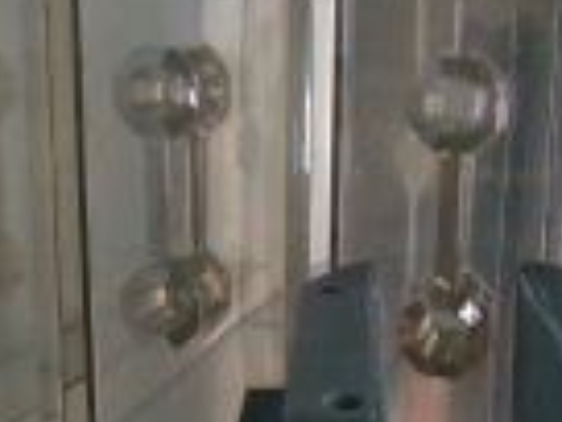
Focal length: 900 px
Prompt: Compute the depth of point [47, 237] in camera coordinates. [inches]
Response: About 4.7 in.

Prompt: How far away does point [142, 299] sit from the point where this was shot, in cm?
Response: About 10.2 cm.

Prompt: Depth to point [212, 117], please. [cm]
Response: About 9.7 cm.

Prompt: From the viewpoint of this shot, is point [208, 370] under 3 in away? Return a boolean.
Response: False

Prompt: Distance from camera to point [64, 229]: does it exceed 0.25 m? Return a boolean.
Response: False

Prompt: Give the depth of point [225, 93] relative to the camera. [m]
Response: About 0.095 m.

